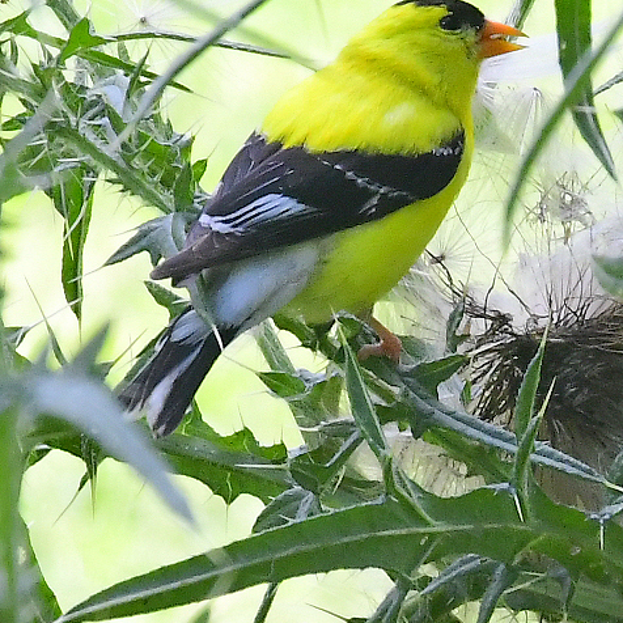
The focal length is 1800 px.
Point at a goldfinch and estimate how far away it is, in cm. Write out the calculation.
Location: (327, 194)
Opposite edges: (143, 410), (480, 13)
Size in pixels = √((480 − 143)² + (410 − 13)²) = 521 px
Actual size ≈ 12.5 cm
Depth = focal length × actual size ÷ size in pixels = 1800 × 12.5 ÷ 521 = 43.2 cm
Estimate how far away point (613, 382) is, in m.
0.361
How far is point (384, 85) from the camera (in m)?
0.489
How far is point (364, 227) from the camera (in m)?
0.430
